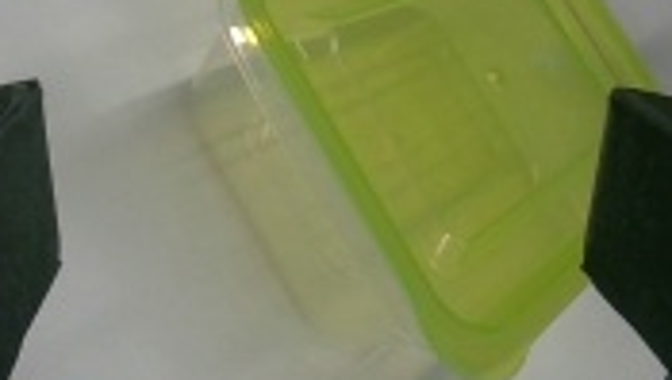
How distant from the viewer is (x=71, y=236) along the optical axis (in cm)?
18.3

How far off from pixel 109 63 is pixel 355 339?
0.317 ft

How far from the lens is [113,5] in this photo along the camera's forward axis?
217mm

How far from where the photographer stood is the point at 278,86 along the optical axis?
175mm

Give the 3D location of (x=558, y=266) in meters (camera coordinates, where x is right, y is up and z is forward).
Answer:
(0.054, -0.019, 0.210)

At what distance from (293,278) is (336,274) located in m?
0.015

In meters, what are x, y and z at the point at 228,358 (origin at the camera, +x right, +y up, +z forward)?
(-0.026, -0.040, 0.196)

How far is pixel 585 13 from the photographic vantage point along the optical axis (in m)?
0.269

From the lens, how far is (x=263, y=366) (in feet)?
0.662

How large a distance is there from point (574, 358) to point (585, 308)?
23 mm

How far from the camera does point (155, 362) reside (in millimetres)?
184

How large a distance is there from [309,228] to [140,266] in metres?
0.054

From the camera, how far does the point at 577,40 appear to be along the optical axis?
10.48 inches

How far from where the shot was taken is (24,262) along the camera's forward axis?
0.314 ft

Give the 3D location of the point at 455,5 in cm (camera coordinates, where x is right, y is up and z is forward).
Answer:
(3.3, 5.2, 23.7)

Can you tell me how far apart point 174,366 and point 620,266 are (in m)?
0.112

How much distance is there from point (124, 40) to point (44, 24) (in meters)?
0.022

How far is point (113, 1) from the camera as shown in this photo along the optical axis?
217mm
